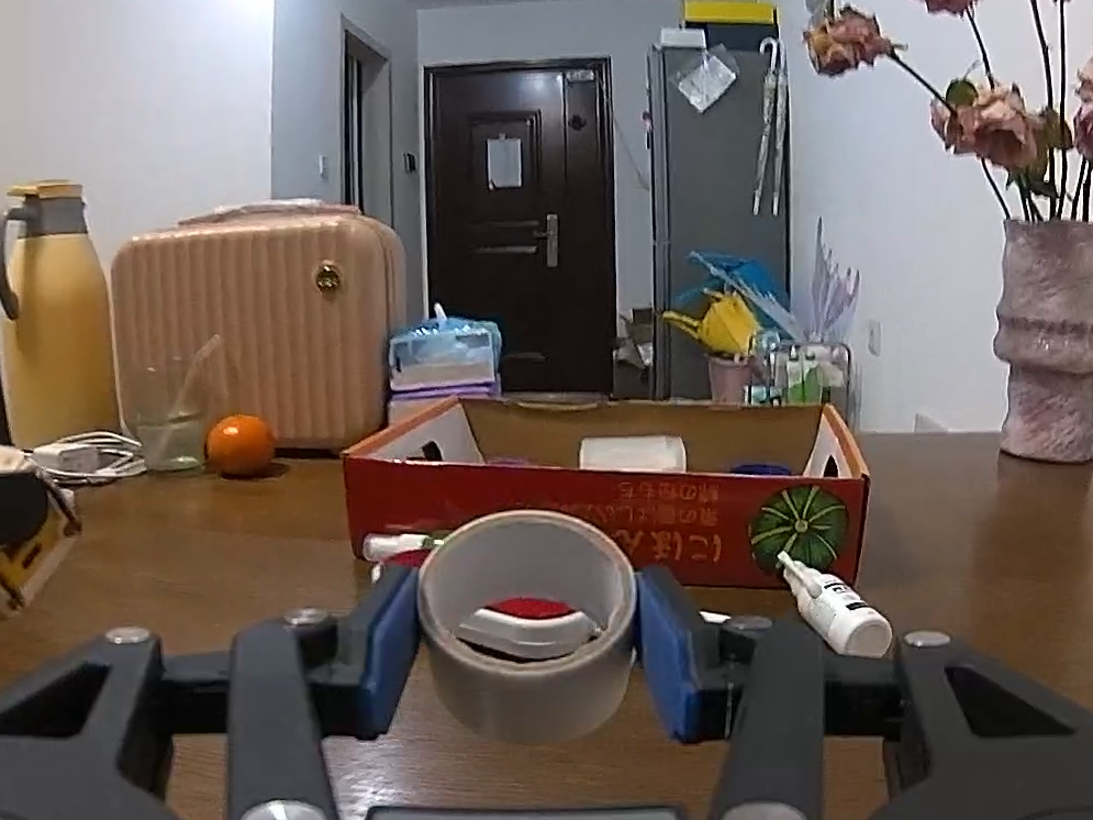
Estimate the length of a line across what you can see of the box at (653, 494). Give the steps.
Physical size ≈ 32.5 cm
Edge pixels: (345, 490), (866, 497)
Size in the image = √((866 − 345)² + (497 − 490)²) = 521 px
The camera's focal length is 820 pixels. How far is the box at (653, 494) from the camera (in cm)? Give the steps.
Depth = focal length × physical size ÷ size in the image = 820 × 32.5 ÷ 521 = 51.2 cm
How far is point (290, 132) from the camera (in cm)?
307.2
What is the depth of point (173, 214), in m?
2.959
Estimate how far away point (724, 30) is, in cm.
316.0
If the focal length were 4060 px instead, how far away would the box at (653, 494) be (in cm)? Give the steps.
Depth = focal length × physical size ÷ size in the image = 4060 × 32.5 ÷ 521 = 253.3 cm
